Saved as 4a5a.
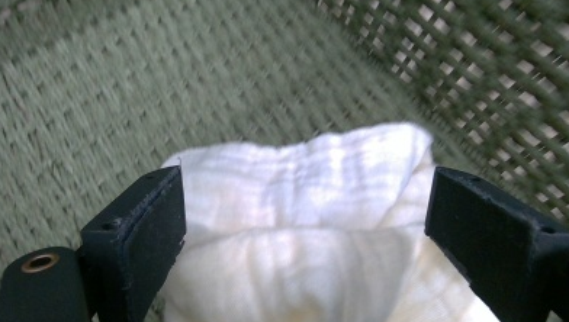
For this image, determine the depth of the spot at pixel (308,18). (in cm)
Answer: about 22.0 cm
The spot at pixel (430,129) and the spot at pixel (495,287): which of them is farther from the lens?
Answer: the spot at pixel (430,129)
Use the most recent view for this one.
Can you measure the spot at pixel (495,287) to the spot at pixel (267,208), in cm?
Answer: about 11.2 cm
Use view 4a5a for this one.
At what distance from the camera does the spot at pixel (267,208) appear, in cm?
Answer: about 16.8 cm
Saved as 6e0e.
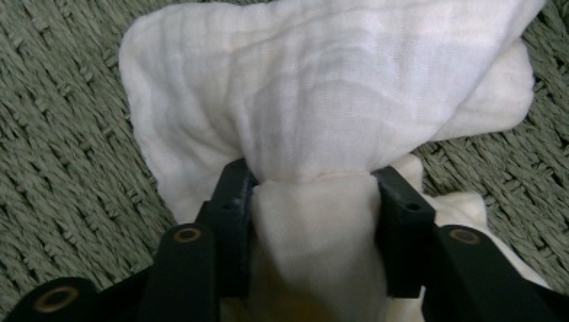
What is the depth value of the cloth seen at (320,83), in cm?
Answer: about 8.8 cm
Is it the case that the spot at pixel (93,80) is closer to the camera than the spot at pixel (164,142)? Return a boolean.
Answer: false
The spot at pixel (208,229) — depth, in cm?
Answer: about 6.9 cm
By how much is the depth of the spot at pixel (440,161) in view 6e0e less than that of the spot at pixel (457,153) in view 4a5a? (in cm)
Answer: 7.5 cm
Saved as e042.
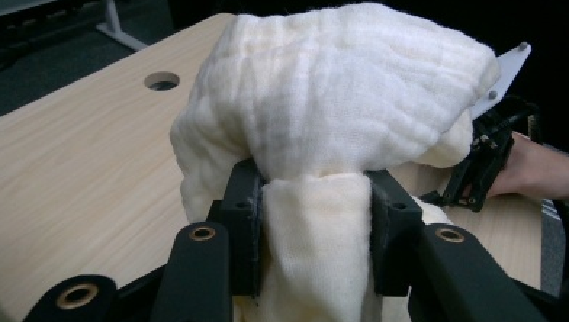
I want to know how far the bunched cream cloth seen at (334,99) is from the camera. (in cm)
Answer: about 8.8 cm
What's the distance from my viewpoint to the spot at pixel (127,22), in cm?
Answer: about 186.8 cm
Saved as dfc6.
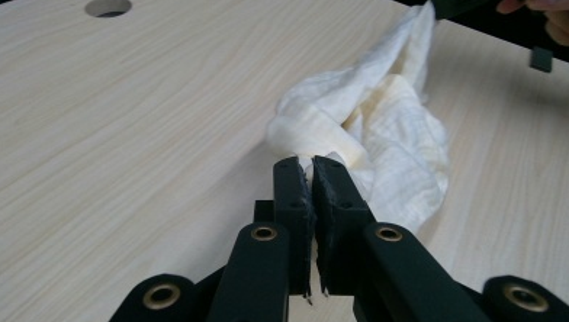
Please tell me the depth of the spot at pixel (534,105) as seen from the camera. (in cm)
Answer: about 30.9 cm
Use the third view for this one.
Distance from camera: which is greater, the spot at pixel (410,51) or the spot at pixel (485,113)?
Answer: the spot at pixel (485,113)
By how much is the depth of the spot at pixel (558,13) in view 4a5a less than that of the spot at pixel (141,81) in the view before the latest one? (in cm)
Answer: 33.3 cm
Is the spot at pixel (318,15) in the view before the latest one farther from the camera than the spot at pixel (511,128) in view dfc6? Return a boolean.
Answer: false
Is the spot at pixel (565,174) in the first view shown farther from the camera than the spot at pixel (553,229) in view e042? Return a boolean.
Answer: false
